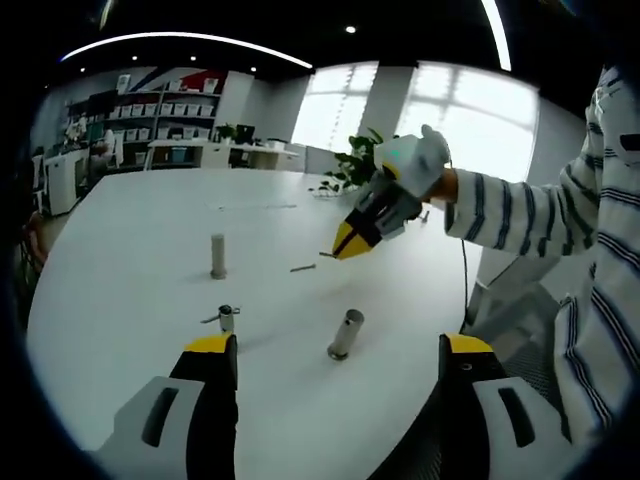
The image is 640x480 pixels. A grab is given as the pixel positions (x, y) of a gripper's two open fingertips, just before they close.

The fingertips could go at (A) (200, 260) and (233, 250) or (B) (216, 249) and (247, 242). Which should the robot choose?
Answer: A

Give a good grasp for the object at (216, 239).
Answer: [[197, 253], [238, 257]]

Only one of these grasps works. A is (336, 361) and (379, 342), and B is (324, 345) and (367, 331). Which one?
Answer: B

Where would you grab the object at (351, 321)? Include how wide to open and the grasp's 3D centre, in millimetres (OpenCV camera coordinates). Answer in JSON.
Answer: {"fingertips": [[328, 327], [363, 343]], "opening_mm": 41, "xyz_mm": [12, 97, 210]}

